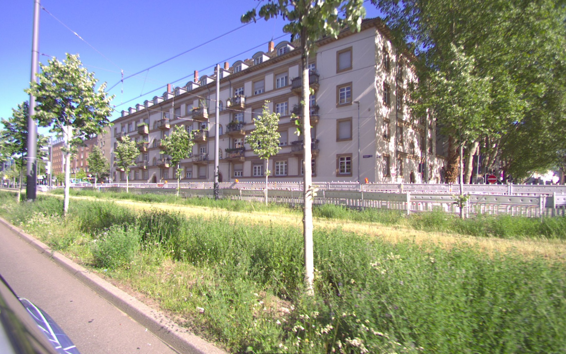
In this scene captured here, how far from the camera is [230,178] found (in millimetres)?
37606

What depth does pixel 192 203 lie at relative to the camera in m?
19.6

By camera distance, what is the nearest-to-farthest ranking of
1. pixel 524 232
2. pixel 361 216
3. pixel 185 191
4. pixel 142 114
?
pixel 524 232, pixel 361 216, pixel 185 191, pixel 142 114

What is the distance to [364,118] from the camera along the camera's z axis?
83.8ft

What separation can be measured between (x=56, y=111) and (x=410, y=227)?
41.4ft

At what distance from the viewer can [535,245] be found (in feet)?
23.4

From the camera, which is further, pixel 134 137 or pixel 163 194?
pixel 134 137

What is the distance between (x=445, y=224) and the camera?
9745 mm

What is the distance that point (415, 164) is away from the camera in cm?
3262

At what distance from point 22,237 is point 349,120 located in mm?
23736

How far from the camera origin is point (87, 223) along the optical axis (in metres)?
9.91

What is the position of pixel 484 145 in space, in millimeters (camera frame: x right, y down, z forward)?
(22563, -3225, 32183)

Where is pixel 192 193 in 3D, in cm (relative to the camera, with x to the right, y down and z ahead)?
(-698, 136, 2384)

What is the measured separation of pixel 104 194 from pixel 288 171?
64.7 feet

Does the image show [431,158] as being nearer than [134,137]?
Yes

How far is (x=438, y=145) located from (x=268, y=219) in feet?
139

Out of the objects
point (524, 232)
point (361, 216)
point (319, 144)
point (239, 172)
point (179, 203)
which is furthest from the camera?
point (239, 172)

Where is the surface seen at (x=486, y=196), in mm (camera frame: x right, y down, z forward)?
(7733, 730, 10921)

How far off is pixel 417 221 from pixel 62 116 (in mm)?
13169

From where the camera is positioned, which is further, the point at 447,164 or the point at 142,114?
the point at 142,114

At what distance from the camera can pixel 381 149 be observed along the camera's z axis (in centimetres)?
2580

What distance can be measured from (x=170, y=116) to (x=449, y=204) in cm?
4564

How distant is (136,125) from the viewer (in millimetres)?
57978
